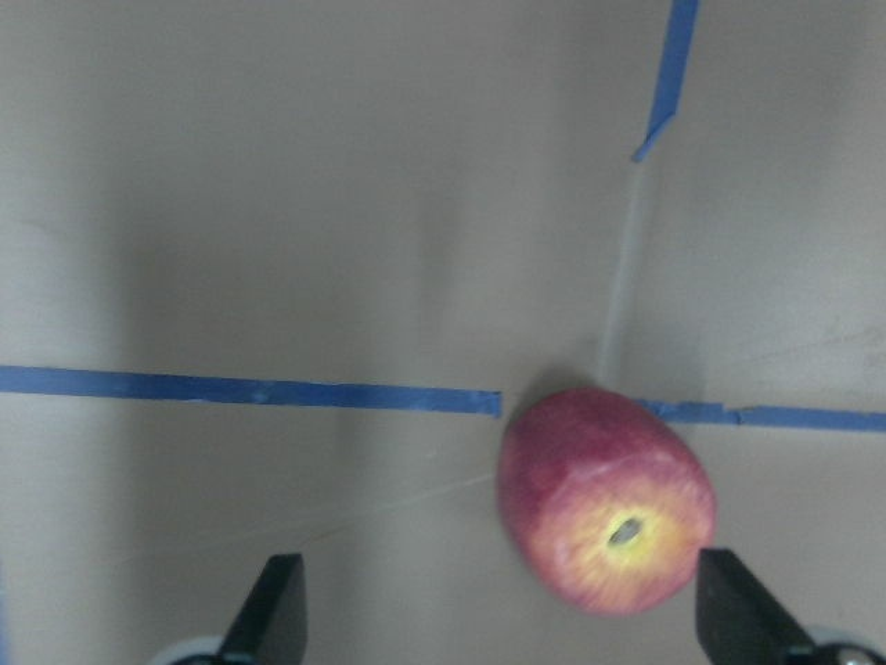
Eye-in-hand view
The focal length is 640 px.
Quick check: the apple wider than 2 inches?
Yes
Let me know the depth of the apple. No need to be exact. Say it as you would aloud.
Eight inches
